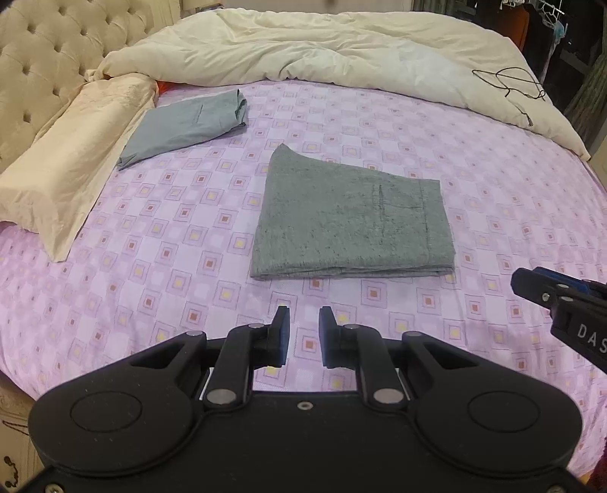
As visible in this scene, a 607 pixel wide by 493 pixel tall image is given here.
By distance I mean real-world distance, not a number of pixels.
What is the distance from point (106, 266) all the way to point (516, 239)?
0.710m

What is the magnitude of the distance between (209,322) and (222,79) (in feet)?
2.282

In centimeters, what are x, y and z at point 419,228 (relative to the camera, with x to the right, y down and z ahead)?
(15.8, -3.0, 38.1)

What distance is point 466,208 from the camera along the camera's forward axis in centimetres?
44.9

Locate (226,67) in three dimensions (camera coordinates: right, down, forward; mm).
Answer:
(-237, -523, 666)

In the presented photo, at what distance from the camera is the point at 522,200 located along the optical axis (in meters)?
0.468

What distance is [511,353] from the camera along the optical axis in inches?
12.03

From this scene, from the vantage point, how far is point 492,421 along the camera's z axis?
0.044 metres

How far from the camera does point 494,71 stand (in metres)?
0.723

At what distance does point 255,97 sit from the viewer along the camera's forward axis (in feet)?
2.174

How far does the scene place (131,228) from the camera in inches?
16.32

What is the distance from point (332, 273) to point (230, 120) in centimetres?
39.9

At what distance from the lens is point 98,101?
0.541m

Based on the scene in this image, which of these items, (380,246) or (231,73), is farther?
(231,73)

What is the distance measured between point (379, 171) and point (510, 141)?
0.494 m

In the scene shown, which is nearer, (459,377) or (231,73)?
(459,377)

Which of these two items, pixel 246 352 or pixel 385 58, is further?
pixel 385 58
